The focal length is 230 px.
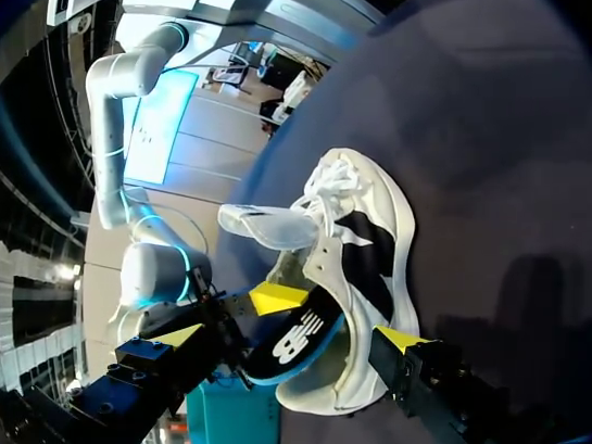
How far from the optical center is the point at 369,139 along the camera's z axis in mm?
293

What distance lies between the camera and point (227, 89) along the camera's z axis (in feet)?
8.892

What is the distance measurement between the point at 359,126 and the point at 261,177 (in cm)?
38.7

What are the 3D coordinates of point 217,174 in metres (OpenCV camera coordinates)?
(-0.818, -0.516, 2.296)

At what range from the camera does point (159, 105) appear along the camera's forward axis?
60.53 inches

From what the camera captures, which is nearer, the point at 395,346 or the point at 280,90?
the point at 395,346

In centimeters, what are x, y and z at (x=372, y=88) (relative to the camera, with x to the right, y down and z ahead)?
(12.0, -21.4, 30.6)

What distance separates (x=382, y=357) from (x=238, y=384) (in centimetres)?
35.5

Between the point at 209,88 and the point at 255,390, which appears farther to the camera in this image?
the point at 209,88

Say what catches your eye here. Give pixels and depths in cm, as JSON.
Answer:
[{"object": "shoe", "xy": [373, 259], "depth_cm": 17.3}]

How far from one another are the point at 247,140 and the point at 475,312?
114.29 inches

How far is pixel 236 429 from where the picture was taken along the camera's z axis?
0.263 meters

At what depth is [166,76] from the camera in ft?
4.794

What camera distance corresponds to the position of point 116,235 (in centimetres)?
168.3

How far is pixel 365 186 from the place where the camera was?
204mm

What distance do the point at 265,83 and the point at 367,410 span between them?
9.521 feet

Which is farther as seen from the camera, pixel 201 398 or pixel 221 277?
pixel 221 277

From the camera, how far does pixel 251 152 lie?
2706mm
